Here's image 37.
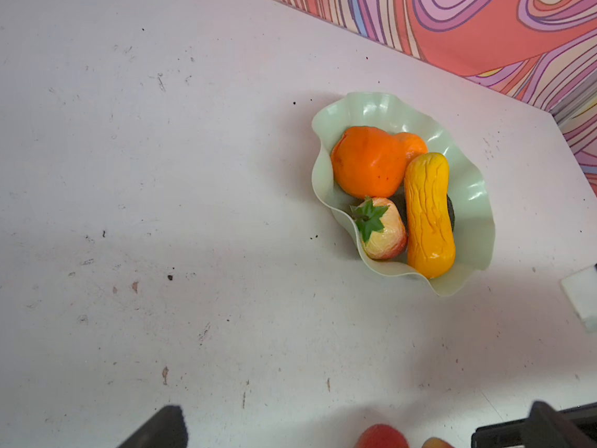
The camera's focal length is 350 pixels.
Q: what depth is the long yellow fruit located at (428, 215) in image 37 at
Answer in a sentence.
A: It's 338 millimetres away.
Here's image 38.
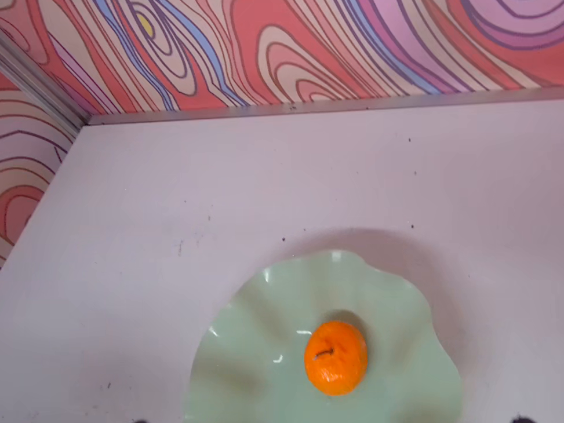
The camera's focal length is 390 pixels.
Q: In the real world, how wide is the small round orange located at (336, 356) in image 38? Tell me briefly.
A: 55 millimetres
